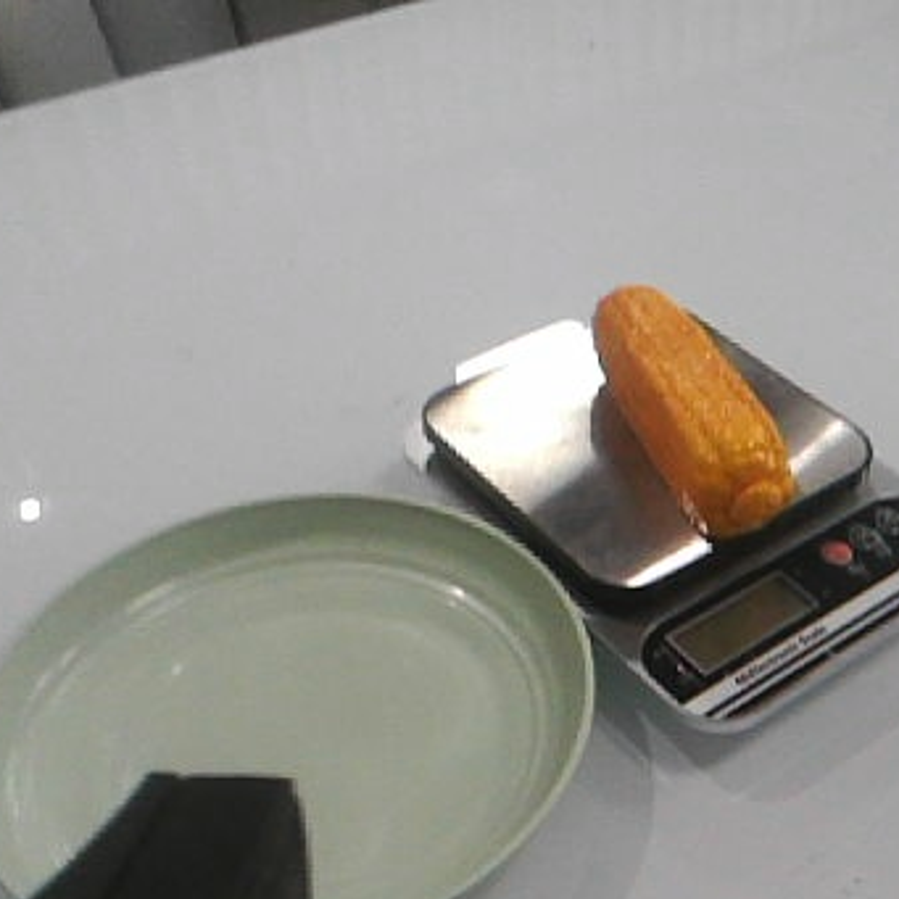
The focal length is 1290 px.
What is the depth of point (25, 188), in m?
0.755
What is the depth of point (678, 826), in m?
0.419
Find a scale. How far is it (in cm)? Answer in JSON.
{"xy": [726, 626], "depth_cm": 45.0}
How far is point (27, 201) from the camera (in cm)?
74.4
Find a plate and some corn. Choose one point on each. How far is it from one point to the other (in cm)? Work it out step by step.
Plate: at (375, 652), depth: about 46.6 cm
Corn: at (707, 433), depth: about 44.5 cm
Gap in the image plane: about 14.1 cm
Depth gap = 46.6 - 44.5 = 2.1 cm
Total distance = sqrt(gap in the image plane^2 + depth gap^2) = sqrt(14.1^2 + 2.1^2) = 14.3 cm
